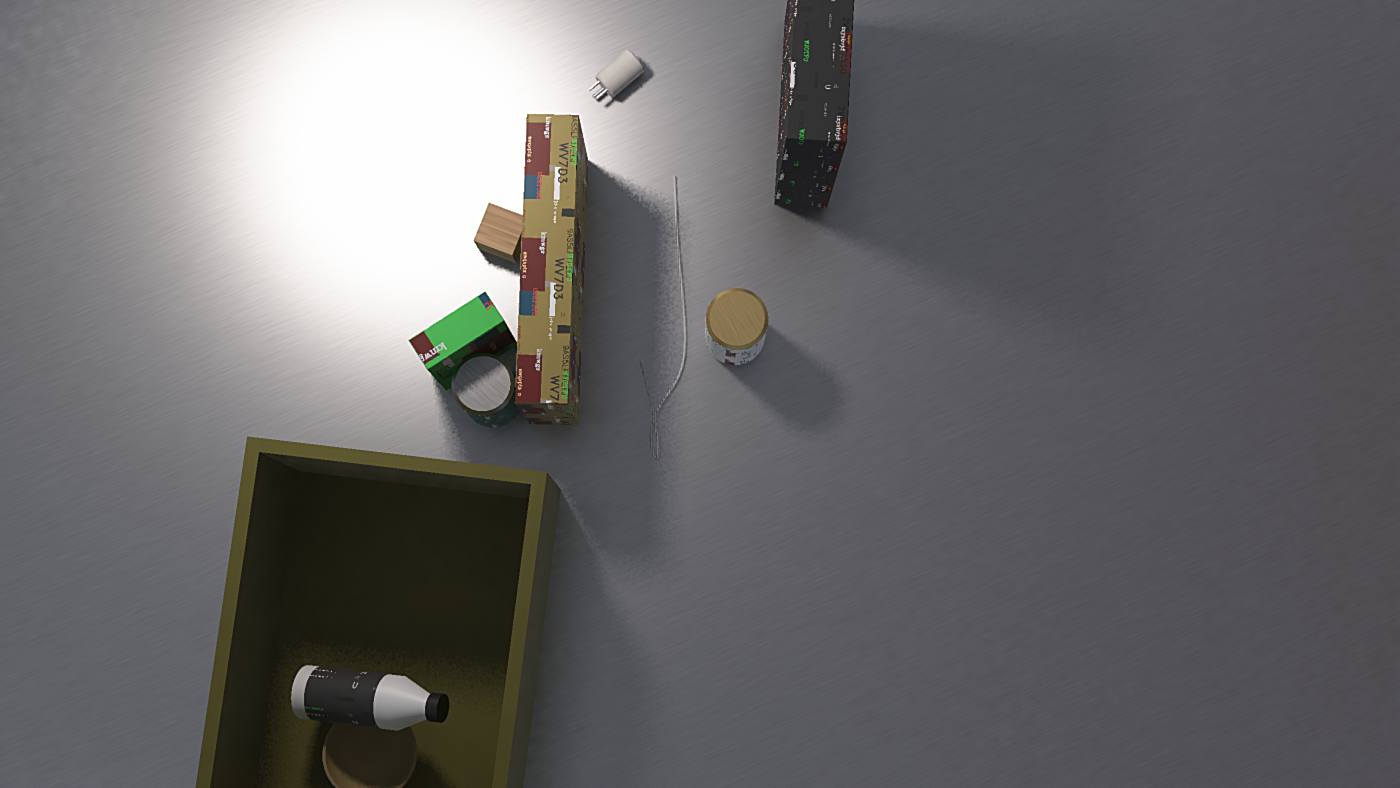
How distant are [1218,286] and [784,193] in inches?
19.56

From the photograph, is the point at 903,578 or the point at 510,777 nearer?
the point at 510,777

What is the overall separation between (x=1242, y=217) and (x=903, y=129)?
0.391 m

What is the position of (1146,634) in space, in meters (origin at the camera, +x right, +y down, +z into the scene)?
(0.486, 0.262, 2.241)

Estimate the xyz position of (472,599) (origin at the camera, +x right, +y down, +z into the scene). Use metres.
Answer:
(-0.248, 0.224, 2.240)

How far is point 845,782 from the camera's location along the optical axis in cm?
222.0

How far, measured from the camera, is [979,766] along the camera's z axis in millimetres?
2223

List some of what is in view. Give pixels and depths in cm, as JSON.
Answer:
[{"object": "can", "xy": [486, 389], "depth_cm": 214.9}, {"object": "bottle", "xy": [364, 699], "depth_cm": 211.6}]

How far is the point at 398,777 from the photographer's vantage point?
7.149ft

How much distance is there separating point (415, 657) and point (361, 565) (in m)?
0.116

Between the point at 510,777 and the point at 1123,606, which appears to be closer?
the point at 510,777

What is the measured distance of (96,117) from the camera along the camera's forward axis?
90.93 inches

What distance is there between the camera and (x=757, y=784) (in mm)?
2219

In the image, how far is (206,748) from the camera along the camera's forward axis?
2005 millimetres

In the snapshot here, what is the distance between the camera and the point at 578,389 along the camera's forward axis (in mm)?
2246

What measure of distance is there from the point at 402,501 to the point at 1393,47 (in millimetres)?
1222

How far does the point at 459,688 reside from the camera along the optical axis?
87.72 inches
